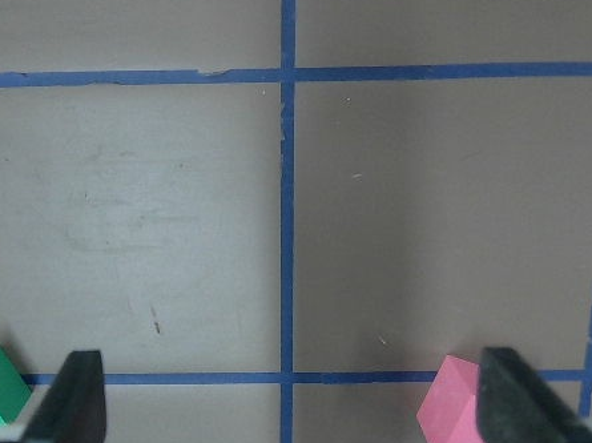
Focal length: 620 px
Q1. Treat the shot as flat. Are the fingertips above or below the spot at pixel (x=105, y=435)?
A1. above

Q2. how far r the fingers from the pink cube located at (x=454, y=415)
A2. approx. 13.1 inches

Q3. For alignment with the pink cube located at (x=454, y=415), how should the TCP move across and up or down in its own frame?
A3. right by 5.2 inches; down by 6.4 inches

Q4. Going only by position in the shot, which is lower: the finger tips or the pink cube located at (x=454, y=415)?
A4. the pink cube located at (x=454, y=415)

